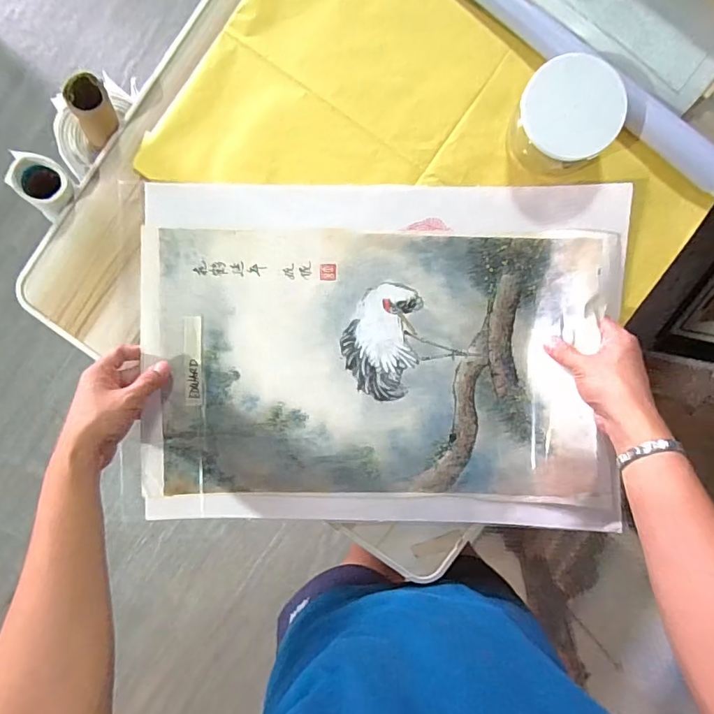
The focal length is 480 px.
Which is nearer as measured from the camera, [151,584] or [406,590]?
[406,590]

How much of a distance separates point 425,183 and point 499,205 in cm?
8.6

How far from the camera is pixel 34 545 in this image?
1.283ft

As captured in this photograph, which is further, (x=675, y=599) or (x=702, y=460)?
(x=702, y=460)

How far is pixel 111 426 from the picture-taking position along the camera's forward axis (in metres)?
0.468

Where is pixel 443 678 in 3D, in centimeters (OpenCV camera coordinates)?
(6.7, 24.7, 37.0)

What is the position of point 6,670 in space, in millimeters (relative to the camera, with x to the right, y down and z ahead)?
(-240, 215, 330)

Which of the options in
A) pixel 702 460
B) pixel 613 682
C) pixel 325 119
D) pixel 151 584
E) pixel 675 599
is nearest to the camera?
pixel 675 599

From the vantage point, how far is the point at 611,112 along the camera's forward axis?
47.0 cm

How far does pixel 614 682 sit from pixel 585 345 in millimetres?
618

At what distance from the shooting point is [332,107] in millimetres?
539

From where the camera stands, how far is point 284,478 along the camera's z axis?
546 mm

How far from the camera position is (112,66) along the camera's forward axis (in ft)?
4.269

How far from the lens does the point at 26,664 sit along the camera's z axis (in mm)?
335

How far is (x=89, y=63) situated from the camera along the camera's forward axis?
1.303 metres

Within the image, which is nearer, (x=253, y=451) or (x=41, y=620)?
(x=41, y=620)

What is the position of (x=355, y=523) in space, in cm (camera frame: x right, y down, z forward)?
(-0.1, 19.4, 56.2)

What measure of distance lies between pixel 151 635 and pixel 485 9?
5.136 ft

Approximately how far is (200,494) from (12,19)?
5.002ft

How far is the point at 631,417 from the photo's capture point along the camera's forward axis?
422mm

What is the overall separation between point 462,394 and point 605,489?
0.589ft

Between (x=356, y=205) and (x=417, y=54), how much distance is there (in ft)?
0.585

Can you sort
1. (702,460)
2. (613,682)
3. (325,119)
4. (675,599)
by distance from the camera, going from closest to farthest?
(675,599) → (325,119) → (613,682) → (702,460)
